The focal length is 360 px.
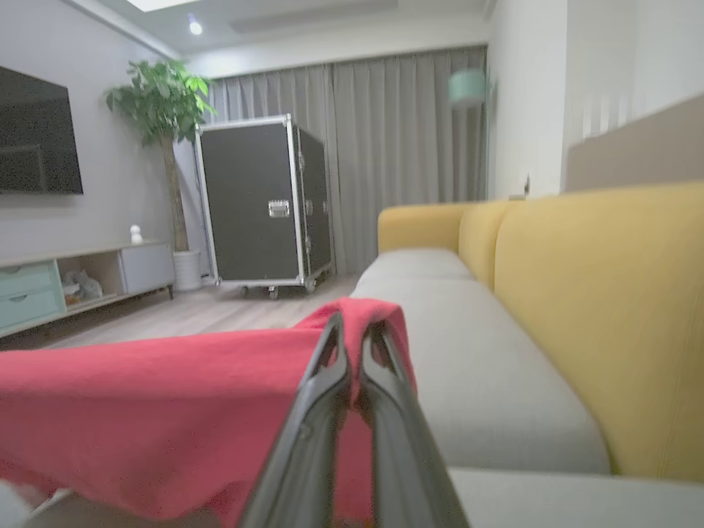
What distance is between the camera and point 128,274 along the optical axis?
252.5 centimetres

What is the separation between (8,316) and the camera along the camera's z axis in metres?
1.755

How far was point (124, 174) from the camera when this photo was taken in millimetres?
2981

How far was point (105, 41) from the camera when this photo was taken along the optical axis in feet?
9.402

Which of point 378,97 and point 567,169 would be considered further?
point 378,97

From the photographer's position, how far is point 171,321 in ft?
7.646

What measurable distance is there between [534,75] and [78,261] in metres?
3.105

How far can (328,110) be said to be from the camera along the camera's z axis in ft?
11.892

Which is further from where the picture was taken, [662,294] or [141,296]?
[141,296]

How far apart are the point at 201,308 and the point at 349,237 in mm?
1647

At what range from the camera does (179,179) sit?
336.1 cm

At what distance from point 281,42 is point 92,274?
2.685 metres

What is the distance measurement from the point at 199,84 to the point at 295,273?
1901mm

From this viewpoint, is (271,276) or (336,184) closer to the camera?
(271,276)

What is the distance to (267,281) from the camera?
2.746m

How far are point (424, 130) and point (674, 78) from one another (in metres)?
2.342

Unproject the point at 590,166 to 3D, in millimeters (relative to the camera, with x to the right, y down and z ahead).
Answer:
(905, -368, 1391)

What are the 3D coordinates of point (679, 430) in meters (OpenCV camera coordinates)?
(0.426, 0.215, 0.439)

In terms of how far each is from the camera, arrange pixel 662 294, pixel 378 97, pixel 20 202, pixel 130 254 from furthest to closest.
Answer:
1. pixel 378 97
2. pixel 130 254
3. pixel 20 202
4. pixel 662 294

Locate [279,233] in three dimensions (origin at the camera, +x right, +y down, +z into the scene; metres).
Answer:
(-0.531, -0.219, 2.675)

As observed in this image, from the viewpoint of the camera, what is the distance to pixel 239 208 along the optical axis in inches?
106.34

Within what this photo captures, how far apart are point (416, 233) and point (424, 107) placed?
142.3 centimetres

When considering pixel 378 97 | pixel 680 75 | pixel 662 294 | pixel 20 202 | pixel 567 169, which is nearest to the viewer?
pixel 662 294
